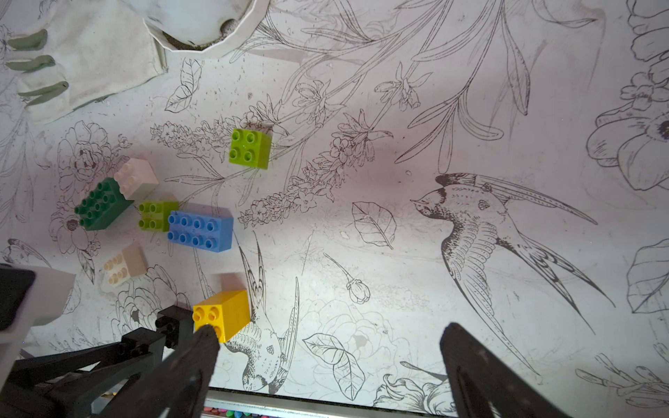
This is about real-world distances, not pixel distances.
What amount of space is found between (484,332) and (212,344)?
200 mm

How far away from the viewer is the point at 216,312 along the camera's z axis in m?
0.209

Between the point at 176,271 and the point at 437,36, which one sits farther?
the point at 176,271

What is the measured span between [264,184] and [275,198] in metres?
0.018

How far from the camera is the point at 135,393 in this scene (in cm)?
6.3

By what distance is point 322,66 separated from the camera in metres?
0.220

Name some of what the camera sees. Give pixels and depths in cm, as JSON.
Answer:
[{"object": "long blue brick", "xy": [199, 228], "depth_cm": 23.3}, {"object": "lime brick", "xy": [155, 214], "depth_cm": 25.3}, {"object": "yellow brick", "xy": [221, 312], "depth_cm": 21.0}, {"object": "dark green brick", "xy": [101, 204], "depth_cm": 27.3}]

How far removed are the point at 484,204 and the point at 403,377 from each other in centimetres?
15.4

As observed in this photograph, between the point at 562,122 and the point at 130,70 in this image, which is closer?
the point at 562,122

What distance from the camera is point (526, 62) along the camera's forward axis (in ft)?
0.582

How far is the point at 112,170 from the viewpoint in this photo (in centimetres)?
29.7

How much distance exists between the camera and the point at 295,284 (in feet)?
0.759

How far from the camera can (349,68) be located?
0.214 meters

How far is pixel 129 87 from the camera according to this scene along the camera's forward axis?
280mm

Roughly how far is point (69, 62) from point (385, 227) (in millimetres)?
437

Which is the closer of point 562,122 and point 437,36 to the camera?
point 562,122

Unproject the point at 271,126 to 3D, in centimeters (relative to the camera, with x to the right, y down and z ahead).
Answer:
(-5.7, -7.3, 23.6)

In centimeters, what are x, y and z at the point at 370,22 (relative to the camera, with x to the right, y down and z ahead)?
(3.7, -15.0, 20.8)
